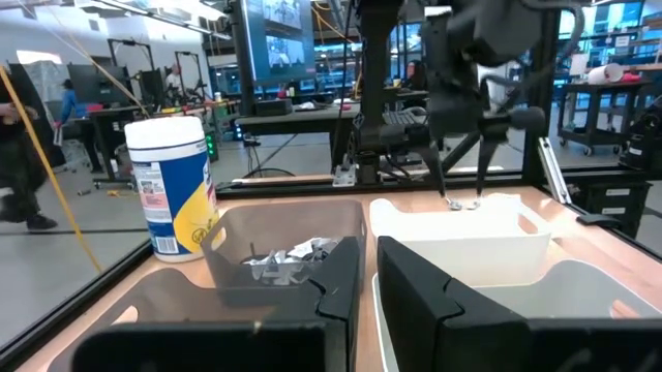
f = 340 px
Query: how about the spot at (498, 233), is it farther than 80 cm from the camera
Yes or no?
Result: No.
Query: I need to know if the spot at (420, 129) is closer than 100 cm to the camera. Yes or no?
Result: Yes.
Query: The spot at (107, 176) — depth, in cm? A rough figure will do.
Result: 459 cm.
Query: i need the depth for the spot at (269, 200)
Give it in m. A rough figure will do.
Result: 0.78 m.
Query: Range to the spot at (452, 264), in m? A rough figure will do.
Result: 0.37 m.
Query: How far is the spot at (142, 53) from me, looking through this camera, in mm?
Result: 4764 mm.
